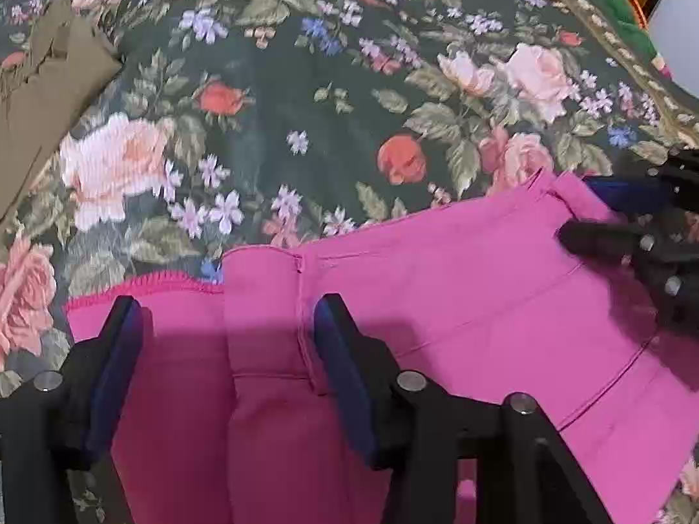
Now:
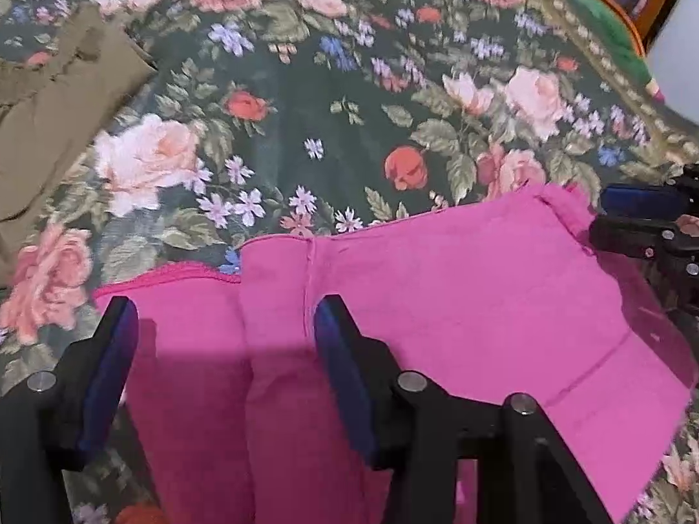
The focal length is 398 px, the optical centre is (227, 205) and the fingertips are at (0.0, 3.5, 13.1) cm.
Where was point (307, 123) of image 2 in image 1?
[289, 118]
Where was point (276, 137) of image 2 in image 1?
[254, 129]
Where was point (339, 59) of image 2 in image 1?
[323, 42]
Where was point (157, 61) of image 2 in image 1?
[126, 55]
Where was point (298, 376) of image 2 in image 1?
[284, 395]
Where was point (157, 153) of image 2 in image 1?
[124, 157]
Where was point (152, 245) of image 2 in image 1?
[119, 261]
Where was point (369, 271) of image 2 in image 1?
[362, 277]
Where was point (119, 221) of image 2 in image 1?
[83, 235]
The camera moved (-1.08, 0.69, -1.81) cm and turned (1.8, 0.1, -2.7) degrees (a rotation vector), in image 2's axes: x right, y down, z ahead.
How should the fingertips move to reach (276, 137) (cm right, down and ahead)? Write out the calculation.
Match in image 1: (254, 129)
Lens distortion: small
With the camera's turn undone = (254, 129) rotated by (-1.8, -0.1, 2.7) degrees = (256, 143)
Parallax in x = 256 - 276 = -20 px
Pixels from centre = 256 - 227 = 29 px
Depth = (focal length × move right - pixels from centre × move ahead) / parallax = (398 × (-1.08) - 29 × (-1.81)) / (-20) = (-429.84 - (-52.49)) / (-20) = -377.35 / (-20) = 18.9 cm
Right of the camera = (x - centre x) × depth / focal length = (276 - 227) × 18.9 / 398 = 2.3 cm
Down from the camera = (y - centre y) × depth / focal length = (137 - 205) × 18.9 / 398 = -3.2 cm
Offset = (right, down, depth) - fingertips = (2.3, -3.2, 18.9) - (0.0, 3.5, 13.1) = (2.3, -6.7, 5.8) cm
Between the fingers? no
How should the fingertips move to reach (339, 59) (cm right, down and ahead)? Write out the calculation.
Match in image 1: (323, 42)
Lens distortion: significant, but it mostly cancels in the depth
With the camera's turn undone = (323, 42) rotated by (-1.8, -0.1, 2.7) degrees = (328, 61)
Parallax in x = 328 - 339 = -11 px
Pixels from centre = 328 - 227 = 101 px
Depth = (focal length × move right - pixels from centre × move ahead) / parallax = (398 × (-1.08) - 101 × (-1.81)) / (-11) = (-429.84 - (-182.81)) / (-11) = -247.03 / (-11) = 22.5 cm
Right of the camera ≈ 6.9 cm
Down from the camera ≈ -8.9 cm
Offset = (right, down, depth) - fingertips = (6.9, -8.9, 22.5) - (0.0, 3.5, 13.1) = (6.9, -12.4, 9.4) cm
Between the fingers? no
